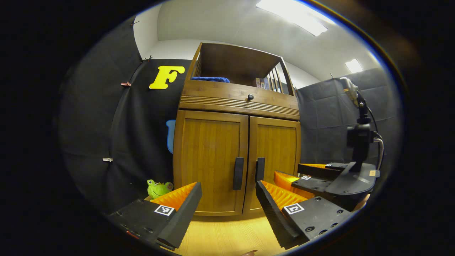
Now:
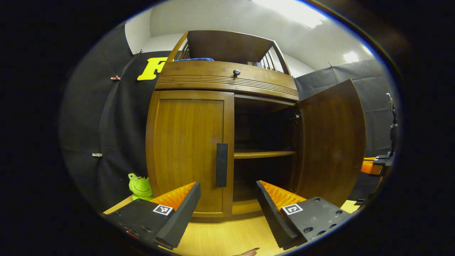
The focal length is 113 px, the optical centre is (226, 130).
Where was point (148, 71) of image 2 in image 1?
[160, 80]
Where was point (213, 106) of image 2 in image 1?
[231, 127]
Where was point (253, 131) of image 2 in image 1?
hidden
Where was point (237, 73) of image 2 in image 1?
[251, 97]
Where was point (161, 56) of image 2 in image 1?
[172, 65]
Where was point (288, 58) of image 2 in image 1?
[291, 68]
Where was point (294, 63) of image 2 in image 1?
[297, 72]
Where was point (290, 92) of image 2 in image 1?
[292, 112]
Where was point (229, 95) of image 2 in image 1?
[244, 117]
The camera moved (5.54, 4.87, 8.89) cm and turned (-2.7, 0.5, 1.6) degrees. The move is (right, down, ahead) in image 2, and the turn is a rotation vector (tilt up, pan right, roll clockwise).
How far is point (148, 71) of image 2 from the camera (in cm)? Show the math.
Match in image 1: (160, 80)
Lens distortion: too large to triangulate
Depth ≈ 67.3 cm
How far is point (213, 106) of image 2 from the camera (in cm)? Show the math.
Match in image 1: (231, 127)
Lens distortion: small
Corrected for the turn = (231, 127) rotated by (2.7, -0.5, -1.6) degrees = (230, 122)
Shift in x = 230 − 213 = 17 px
Pixels from centre = 230 − 226 = 4 px
Depth = (focal length × move right − pixels from centre × move ahead) / shift = (113 × 5.54 − 4 × 8.89) / 17 = (626.02 − 35.56) / 17 = 590.46 / 17 = 34.7 cm
